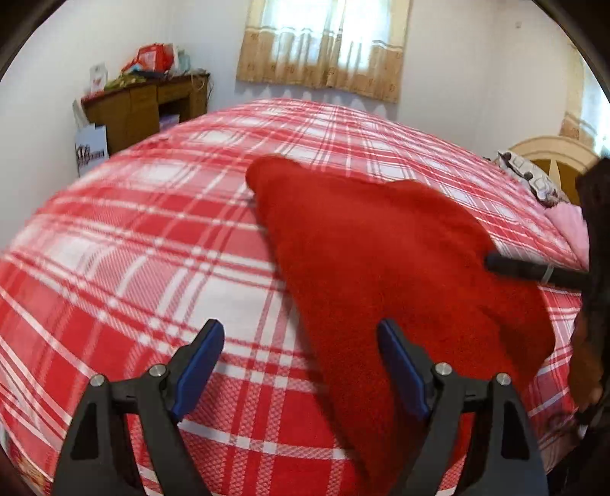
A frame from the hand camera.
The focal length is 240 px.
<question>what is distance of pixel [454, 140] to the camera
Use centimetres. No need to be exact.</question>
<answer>I'd estimate 169 cm.</answer>
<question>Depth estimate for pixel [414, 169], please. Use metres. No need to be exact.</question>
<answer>It's 0.41 m away.</answer>
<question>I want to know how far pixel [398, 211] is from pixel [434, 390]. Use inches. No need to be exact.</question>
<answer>That's roughly 6 in.</answer>
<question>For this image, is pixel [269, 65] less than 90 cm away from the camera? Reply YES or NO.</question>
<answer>NO</answer>
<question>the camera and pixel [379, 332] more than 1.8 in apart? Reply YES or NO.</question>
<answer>YES</answer>
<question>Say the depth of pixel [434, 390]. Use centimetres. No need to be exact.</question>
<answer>6 cm.</answer>
